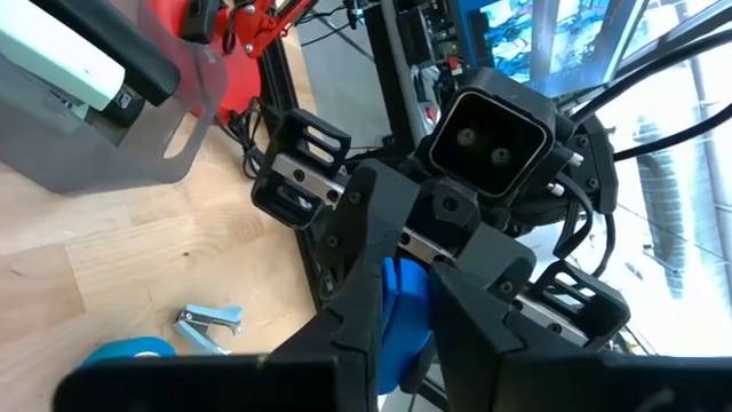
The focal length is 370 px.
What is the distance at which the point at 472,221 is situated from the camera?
0.587 ft

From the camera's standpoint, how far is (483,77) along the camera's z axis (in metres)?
0.17

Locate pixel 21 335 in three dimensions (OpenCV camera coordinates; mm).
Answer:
(-198, 72, 209)

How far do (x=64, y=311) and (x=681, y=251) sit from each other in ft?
14.76

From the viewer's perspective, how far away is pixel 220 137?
405 mm

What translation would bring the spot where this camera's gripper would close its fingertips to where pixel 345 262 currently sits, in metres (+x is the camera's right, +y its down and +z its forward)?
(-0.021, 0.005, 0.059)

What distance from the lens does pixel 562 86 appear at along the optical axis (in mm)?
1159

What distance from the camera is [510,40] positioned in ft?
3.06

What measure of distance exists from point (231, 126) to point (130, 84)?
149 mm

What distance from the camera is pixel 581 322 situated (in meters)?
0.17

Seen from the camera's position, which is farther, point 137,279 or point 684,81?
point 684,81

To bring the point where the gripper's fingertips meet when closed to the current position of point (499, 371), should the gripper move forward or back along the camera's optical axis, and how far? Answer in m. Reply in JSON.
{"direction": "back", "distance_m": 0.051}

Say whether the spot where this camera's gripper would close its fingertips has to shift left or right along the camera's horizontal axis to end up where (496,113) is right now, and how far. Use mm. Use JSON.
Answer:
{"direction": "right", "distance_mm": 47}

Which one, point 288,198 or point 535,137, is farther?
point 288,198

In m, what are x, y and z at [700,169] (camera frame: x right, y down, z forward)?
(2.981, -0.359, 3.294)

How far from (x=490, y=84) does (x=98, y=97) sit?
225 mm

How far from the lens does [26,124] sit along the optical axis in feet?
0.61

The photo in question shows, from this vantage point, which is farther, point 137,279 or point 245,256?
point 245,256

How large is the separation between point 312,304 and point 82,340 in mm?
303

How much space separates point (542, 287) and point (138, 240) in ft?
0.94

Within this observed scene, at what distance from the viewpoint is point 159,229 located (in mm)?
308

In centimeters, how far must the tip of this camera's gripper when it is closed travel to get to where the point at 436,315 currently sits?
1.9

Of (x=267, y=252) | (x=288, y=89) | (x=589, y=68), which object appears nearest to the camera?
(x=267, y=252)

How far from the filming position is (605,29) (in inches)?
36.24

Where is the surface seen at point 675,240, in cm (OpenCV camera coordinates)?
(289.6, 29.3, 346.2)

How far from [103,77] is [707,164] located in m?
4.40

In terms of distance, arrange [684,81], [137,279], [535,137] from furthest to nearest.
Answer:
[684,81] > [137,279] > [535,137]
